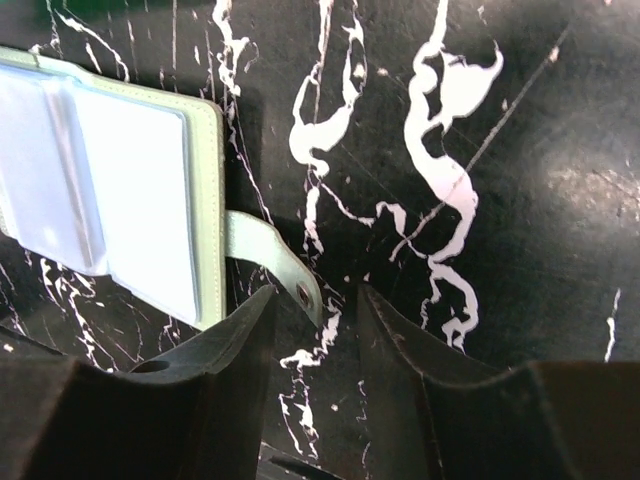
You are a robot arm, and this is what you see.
Report the depth value at pixel <97, 219>.
Approx. 18.4 centimeters
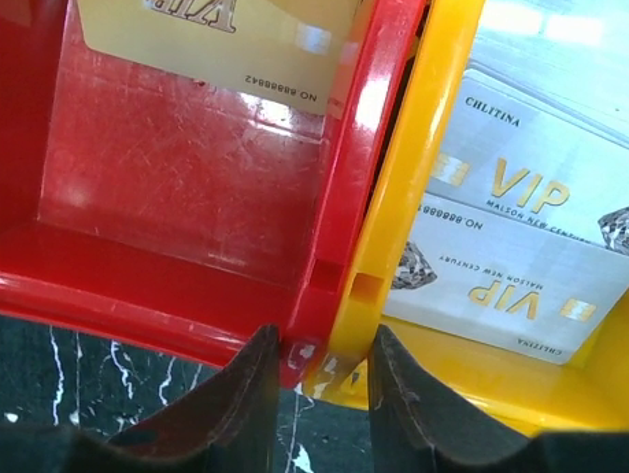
Report the depth value at pixel <399, 392>.
Approx. 9.5 centimeters
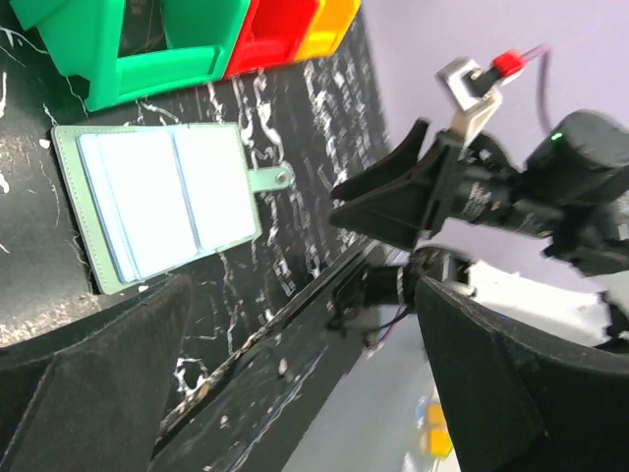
Report the depth value at pixel <609, 166>.
Approx. 27.6 centimeters
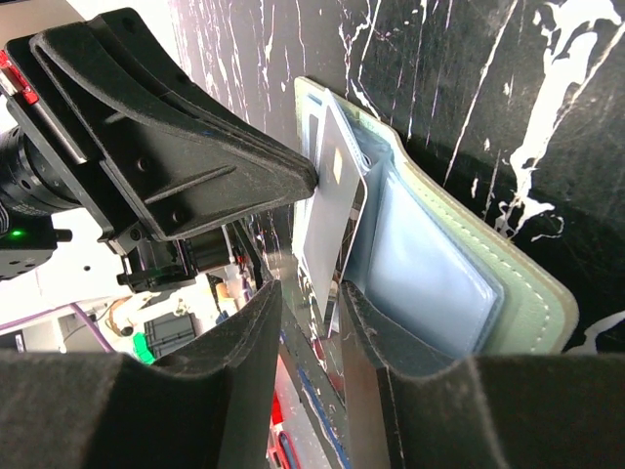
Report the depth value at pixel <102, 138>.
Approx. 16.2 centimeters
